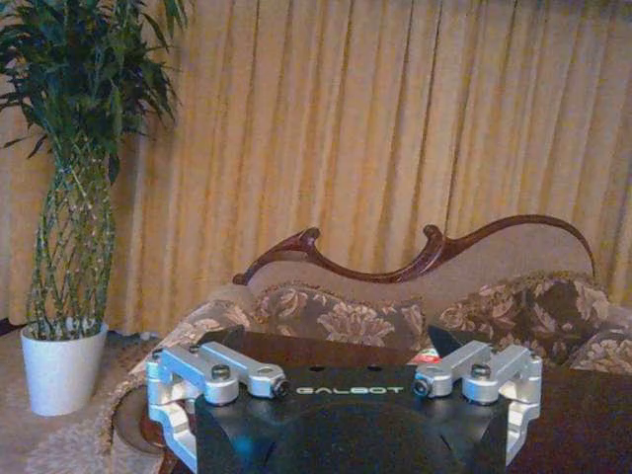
Input: From where the camera sits, does the surface at (120, 27) lie nearer than the surface at (406, 162)? (Y/N)
Output: Y
Input: Please identify which of the surface at (438, 118) and the potted bamboo at (73, 198) is nearest the camera.
Output: potted bamboo at (73, 198)
Input: Estimate the true distance between the surface at (559, 73) and the surface at (438, 118). I need it in centimeters.
Output: 78
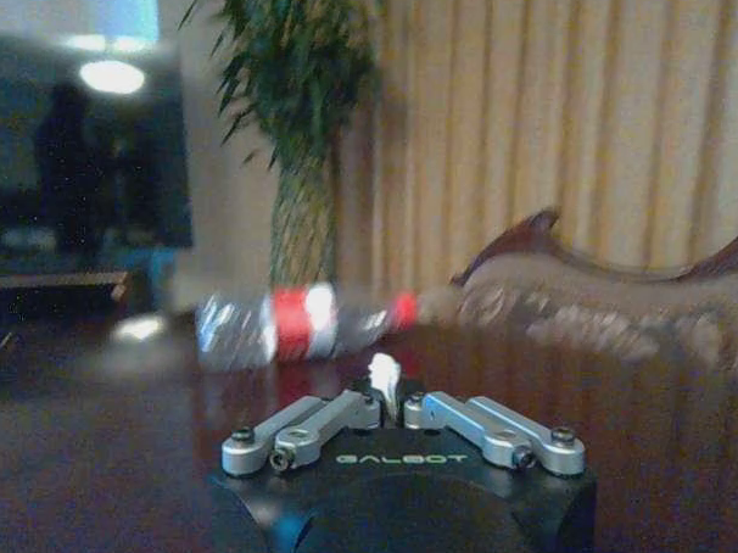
Input: From where the camera sits, does the surface at (513, 200) lie nearer than the surface at (241, 165)? (Y/N)
Output: Y
Input: Please identify which of the surface at (600, 193) and the surface at (459, 204) is nearest the camera.
Output: surface at (600, 193)
Input: Estimate the true distance between the surface at (162, 327) and the surface at (312, 223). I need it in centimeters.
Output: 155
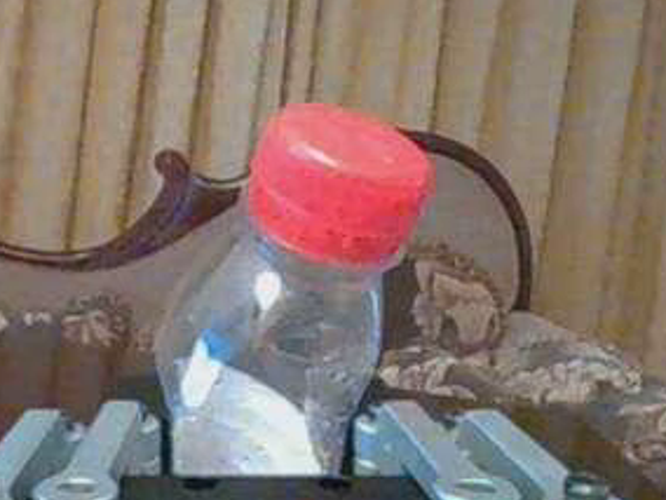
Input: From where the camera sits, does the surface at (643, 252) lie nearer than the surface at (470, 264)? (Y/N)
Output: N
Input: Estimate the true distance between the surface at (643, 252) and the surface at (245, 31). I need it in centimeters.
Output: 126
